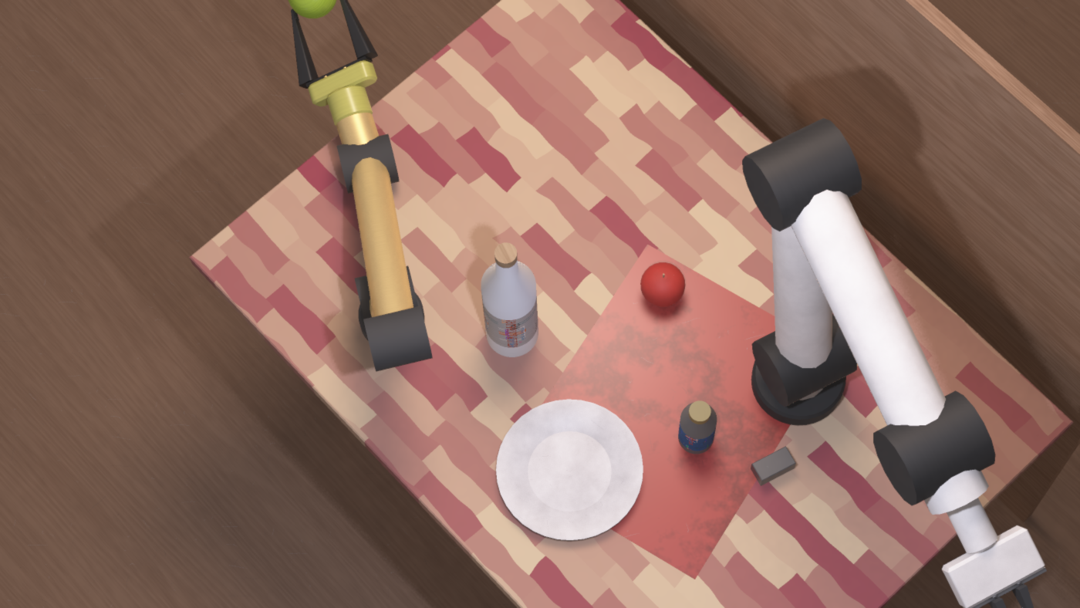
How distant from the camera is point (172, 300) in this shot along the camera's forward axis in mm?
3979

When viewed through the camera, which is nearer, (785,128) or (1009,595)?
(785,128)

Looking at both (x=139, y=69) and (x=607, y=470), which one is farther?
(x=139, y=69)

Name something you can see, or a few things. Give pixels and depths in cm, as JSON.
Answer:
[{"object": "bottle", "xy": [510, 304], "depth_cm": 308.2}, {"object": "plate", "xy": [569, 469], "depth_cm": 319.7}]

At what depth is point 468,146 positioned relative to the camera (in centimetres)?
338.7

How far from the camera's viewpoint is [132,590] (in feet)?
12.435

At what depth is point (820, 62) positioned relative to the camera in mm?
3185

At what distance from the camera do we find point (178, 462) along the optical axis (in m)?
3.870

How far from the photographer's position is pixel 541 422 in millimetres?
3215

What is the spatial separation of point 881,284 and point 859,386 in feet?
1.765

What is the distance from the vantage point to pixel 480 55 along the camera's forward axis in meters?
3.442

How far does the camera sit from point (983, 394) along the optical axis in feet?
10.600

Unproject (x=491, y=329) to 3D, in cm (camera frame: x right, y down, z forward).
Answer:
(-6.8, 3.5, 318.6)

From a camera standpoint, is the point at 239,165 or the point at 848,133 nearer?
the point at 848,133

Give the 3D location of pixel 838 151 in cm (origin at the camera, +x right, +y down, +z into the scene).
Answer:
(35.8, -18.3, 271.8)

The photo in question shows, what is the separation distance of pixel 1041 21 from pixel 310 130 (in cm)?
135.3

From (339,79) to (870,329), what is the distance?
1.005m

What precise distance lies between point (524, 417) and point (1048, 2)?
1526mm
